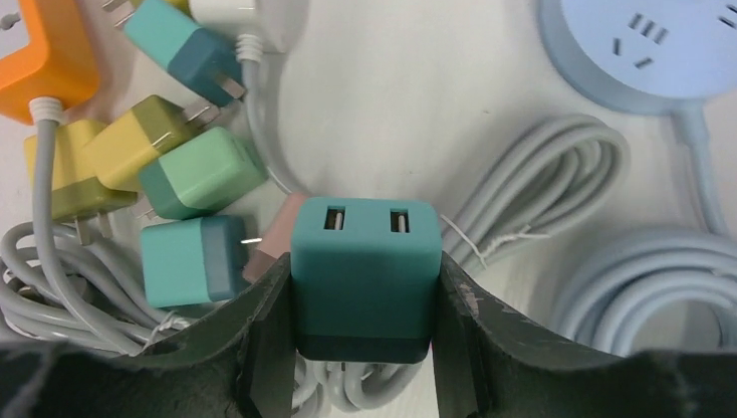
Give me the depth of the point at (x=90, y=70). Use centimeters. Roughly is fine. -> 22 cm
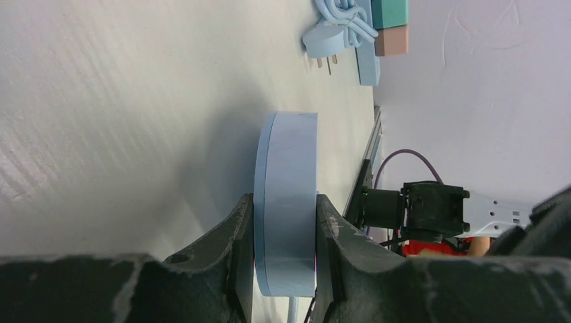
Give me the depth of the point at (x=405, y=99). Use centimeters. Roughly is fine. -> 67 cm
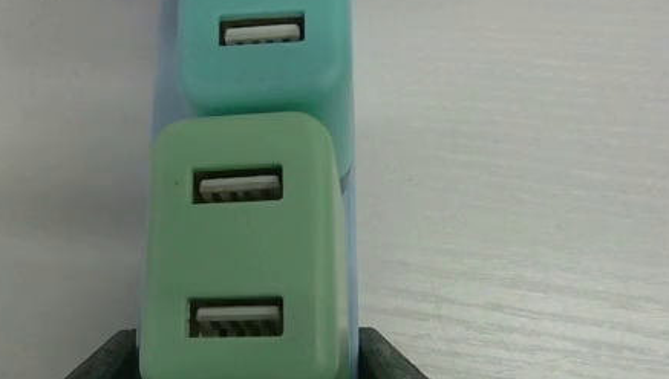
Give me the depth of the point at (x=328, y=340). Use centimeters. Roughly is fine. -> 8 cm
